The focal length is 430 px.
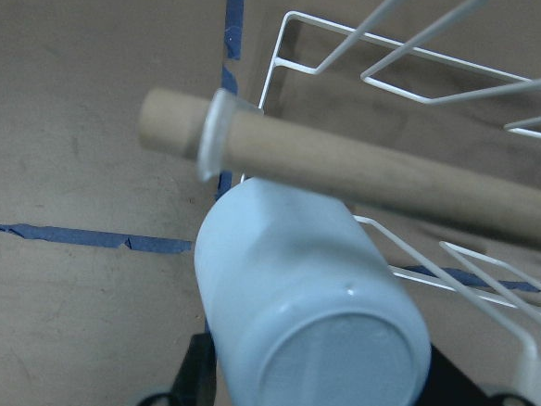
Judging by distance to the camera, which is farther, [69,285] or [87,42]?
[69,285]

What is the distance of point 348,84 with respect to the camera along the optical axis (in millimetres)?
250

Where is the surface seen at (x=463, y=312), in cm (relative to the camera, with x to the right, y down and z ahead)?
(12.4, 7.1, 27.4)

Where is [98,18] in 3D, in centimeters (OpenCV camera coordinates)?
(-10.1, -10.9, 25.2)

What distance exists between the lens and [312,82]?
0.822ft

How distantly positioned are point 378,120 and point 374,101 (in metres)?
0.01

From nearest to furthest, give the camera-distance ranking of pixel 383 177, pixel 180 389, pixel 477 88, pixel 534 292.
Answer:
pixel 383 177
pixel 180 389
pixel 477 88
pixel 534 292

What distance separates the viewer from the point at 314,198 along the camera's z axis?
0.16 meters

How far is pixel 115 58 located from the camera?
10.08 inches

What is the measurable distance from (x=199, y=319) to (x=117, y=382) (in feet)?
0.25

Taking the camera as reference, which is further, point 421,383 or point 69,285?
point 69,285

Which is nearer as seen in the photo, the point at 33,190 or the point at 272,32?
the point at 272,32

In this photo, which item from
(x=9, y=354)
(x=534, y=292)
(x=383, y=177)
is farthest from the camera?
(x=9, y=354)

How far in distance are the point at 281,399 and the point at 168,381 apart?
0.20 metres

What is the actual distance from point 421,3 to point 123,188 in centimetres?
20.9

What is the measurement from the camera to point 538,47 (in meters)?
0.24

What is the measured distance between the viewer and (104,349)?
0.966 feet

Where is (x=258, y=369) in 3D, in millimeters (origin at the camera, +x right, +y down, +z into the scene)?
(-3, 45, 116)

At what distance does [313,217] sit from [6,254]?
0.773 ft

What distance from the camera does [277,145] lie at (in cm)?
8.5

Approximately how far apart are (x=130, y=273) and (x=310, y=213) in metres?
0.17

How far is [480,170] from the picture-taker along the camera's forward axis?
255mm

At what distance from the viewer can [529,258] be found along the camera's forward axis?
0.867 feet
